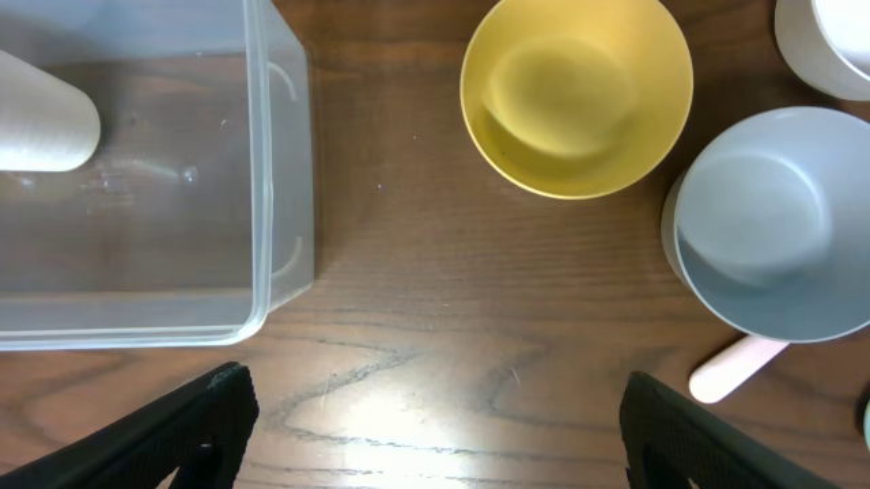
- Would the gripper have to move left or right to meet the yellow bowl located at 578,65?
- Right
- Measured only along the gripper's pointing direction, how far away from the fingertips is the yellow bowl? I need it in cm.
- Approximately 21.9 cm
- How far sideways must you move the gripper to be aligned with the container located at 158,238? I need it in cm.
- Left by 18.6 cm
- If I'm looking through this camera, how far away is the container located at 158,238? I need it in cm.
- Approximately 29.6 cm
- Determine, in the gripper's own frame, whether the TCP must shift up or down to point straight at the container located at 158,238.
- Down
